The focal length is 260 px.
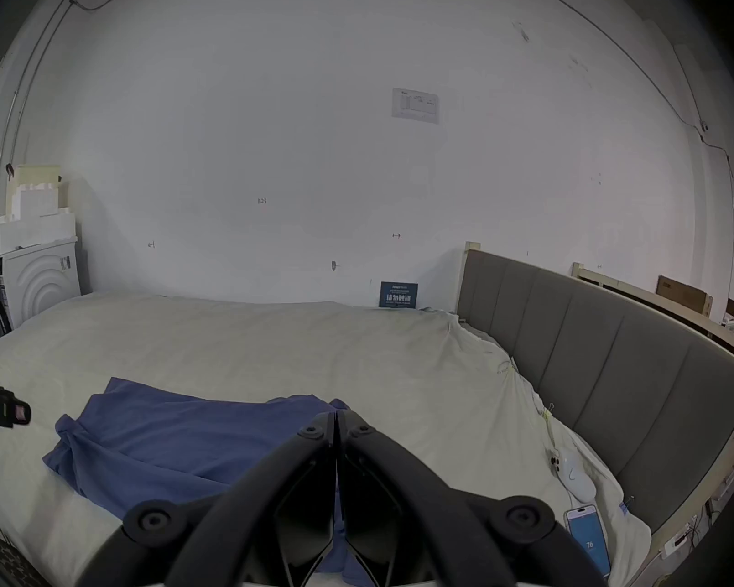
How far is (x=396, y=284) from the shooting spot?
121.5 cm

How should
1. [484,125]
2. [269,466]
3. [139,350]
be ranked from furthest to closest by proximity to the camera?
[484,125]
[139,350]
[269,466]

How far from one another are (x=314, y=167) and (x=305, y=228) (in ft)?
0.921

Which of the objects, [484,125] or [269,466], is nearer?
[269,466]

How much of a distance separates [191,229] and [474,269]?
130.7 cm

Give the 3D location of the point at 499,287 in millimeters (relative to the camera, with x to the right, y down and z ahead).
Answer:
(452, -22, 813)

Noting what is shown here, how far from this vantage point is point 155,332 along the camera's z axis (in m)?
0.661

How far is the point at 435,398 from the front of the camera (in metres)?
0.542

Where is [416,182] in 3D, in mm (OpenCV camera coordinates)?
(230, -503, 1100)

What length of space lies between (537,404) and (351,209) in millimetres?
994

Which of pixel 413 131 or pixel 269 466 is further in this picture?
pixel 413 131

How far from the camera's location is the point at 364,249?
1158mm

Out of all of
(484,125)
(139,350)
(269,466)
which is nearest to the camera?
(269,466)

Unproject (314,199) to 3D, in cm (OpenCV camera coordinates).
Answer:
(-22.5, -41.6, 107.8)

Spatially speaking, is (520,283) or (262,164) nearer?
(520,283)

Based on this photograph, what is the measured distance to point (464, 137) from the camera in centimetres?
105.8

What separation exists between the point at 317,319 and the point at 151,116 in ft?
4.693

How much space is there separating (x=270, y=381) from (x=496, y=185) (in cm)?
128.7

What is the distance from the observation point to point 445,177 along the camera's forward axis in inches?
43.49

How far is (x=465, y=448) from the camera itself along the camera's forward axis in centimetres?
40.1

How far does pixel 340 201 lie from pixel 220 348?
0.779 meters

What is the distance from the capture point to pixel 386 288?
1.216 meters

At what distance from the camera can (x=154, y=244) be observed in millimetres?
1029
